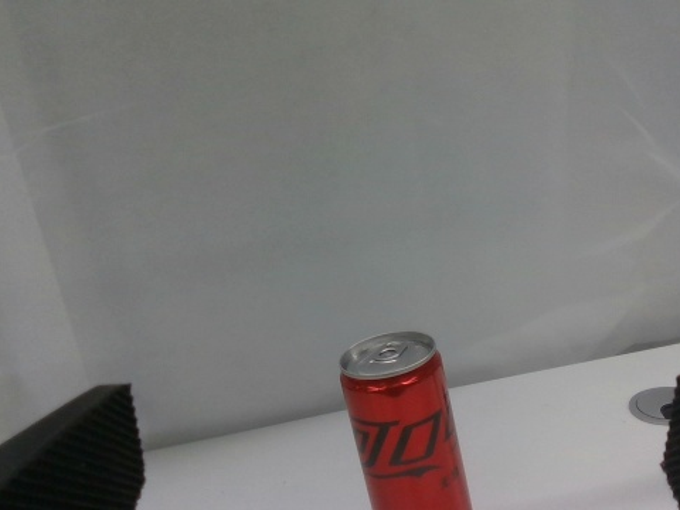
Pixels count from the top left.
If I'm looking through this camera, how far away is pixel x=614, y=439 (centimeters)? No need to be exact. 46 centimetres
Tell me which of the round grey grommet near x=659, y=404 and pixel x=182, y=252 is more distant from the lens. pixel x=182, y=252
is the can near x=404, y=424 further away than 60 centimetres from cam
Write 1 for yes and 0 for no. 0
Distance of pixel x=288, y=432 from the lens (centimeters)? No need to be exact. 60 centimetres
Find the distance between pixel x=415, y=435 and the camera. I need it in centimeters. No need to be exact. 31 centimetres
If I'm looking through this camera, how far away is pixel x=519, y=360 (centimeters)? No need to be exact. 62 centimetres
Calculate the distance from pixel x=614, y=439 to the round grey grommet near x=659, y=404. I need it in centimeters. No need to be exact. 6 centimetres
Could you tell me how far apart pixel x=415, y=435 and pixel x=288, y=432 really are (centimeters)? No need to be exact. 31 centimetres
